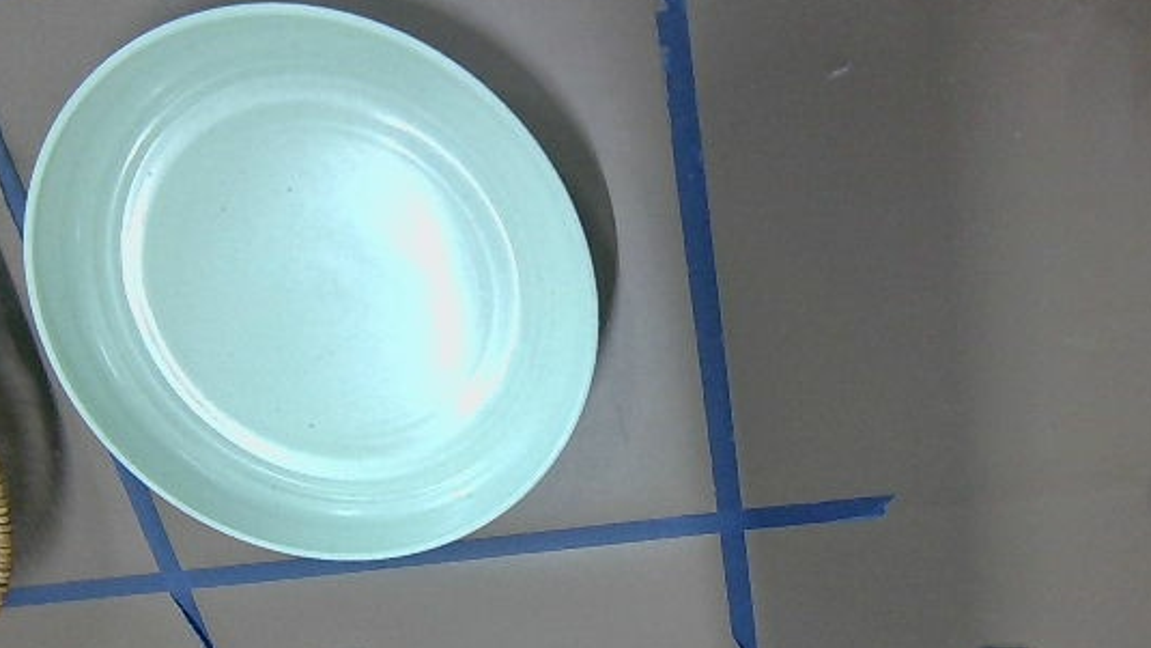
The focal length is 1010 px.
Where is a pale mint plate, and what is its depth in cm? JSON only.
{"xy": [308, 265], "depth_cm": 35.5}
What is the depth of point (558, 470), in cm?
39.4
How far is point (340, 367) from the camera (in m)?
0.371
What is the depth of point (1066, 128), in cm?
32.4
